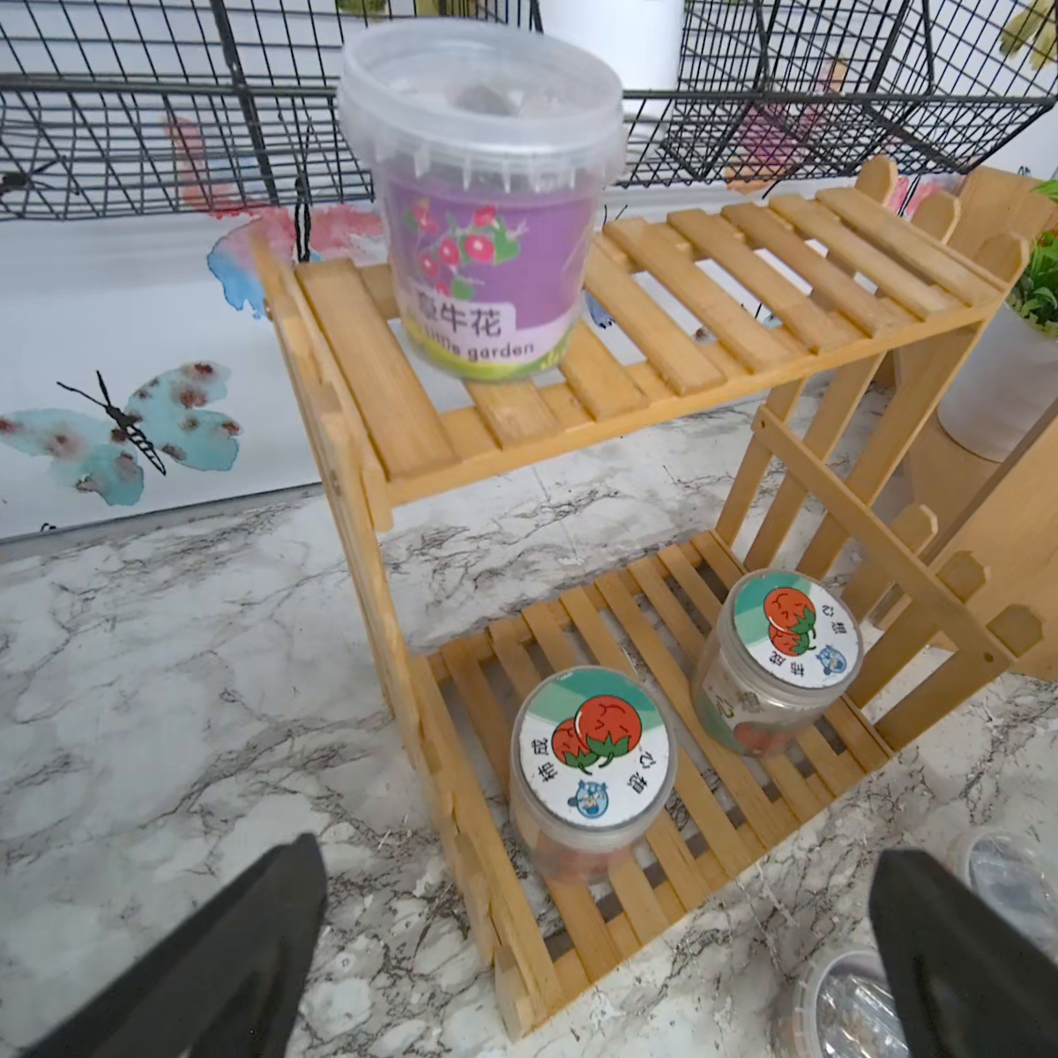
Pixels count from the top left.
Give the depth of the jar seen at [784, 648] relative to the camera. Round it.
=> The camera is separated from the jar seen at [784, 648] by 34 cm.
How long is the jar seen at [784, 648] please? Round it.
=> The actual length of the jar seen at [784, 648] is close to 11 cm.
